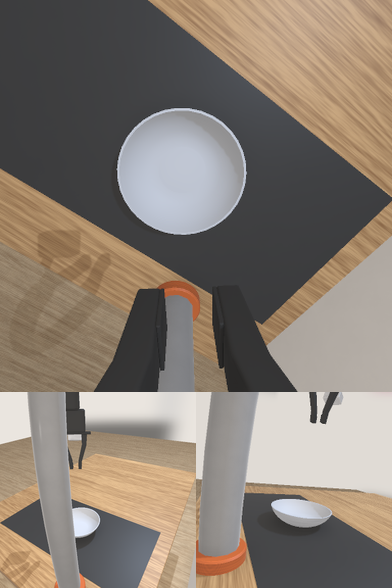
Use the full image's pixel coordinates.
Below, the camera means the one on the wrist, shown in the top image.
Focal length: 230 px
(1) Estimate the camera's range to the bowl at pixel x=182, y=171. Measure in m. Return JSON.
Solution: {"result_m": 0.351}
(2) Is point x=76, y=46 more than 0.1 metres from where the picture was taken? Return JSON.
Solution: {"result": true}
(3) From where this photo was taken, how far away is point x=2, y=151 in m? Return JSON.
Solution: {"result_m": 0.336}
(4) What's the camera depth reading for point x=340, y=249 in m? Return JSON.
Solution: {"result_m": 0.407}
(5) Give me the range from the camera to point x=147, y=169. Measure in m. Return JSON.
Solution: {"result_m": 0.345}
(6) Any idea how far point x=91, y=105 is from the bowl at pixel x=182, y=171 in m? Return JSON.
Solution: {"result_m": 0.160}
